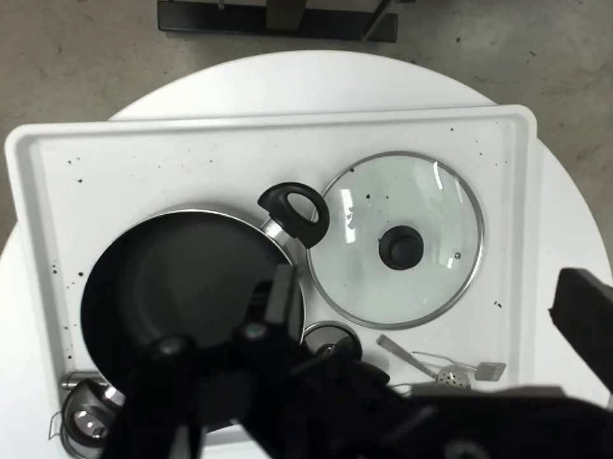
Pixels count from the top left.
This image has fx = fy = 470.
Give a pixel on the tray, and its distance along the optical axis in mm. <273, 122>, 602 millimeters
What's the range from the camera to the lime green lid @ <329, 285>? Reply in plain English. I don't see any lime green lid in this image.
